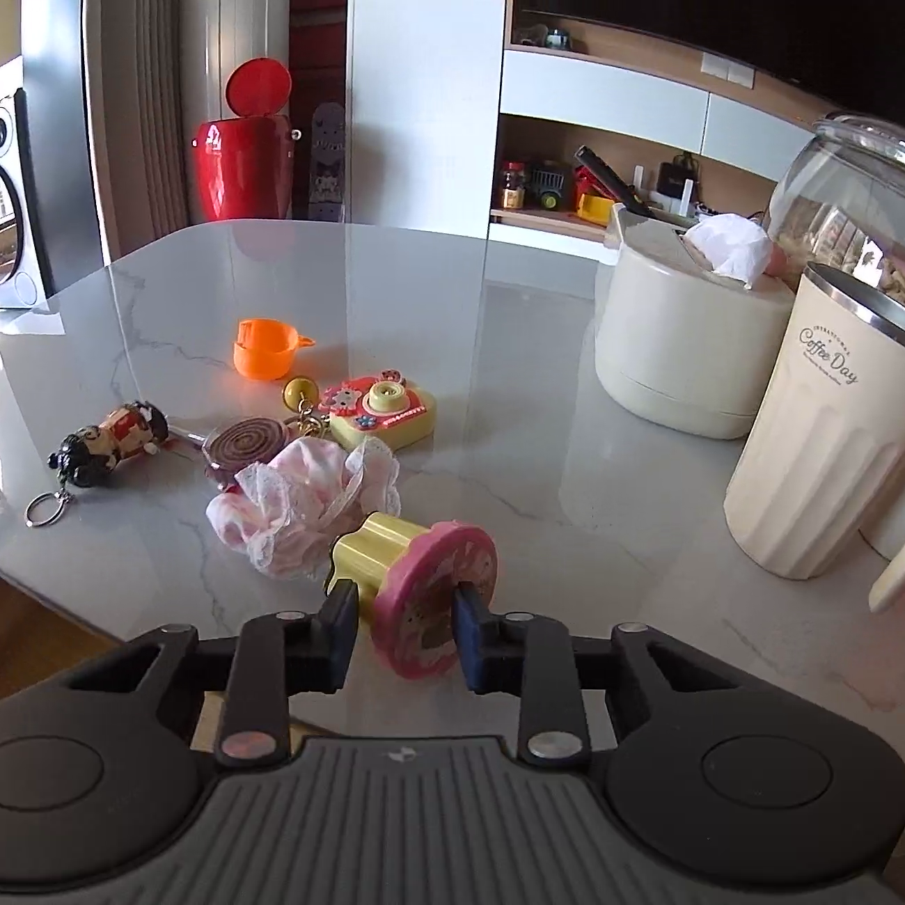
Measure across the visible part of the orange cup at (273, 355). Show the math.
Physical span ≈ 4.5 cm
Endpoints: (271, 379), (276, 320)
Span in pixels = √((276 − 271)² + (379 − 320)²) = 59 px
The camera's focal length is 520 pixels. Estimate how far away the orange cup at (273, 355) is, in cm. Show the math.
Depth = focal length × physical span ÷ span in pixels = 520 × 4.5 ÷ 59 = 39.7 cm
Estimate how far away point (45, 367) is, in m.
0.41
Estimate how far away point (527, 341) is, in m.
0.47
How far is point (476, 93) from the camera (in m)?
1.17
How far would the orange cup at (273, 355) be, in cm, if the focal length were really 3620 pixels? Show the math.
Depth = focal length × physical span ÷ span in pixels = 3620 × 4.5 ÷ 59 = 276.1 cm
